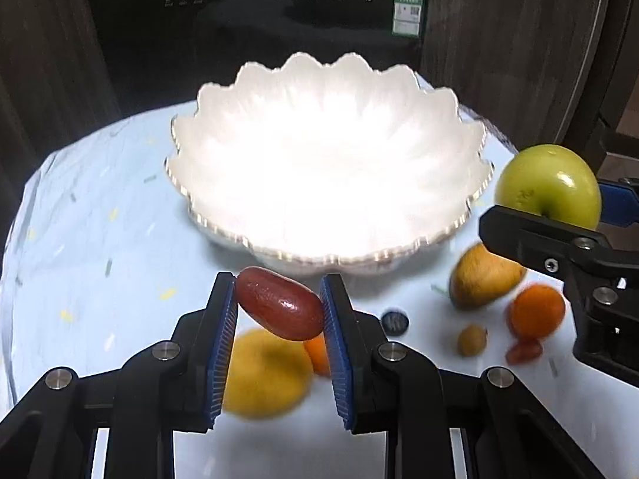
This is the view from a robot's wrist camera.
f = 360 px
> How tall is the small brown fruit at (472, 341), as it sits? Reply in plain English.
As it sits, the small brown fruit at (472, 341) is 0.8 in tall.
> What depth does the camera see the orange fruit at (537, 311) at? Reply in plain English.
The distance from the camera to the orange fruit at (537, 311) is 7.8 in.
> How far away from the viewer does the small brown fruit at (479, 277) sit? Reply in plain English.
The small brown fruit at (479, 277) appears at a camera distance of 9.1 in.
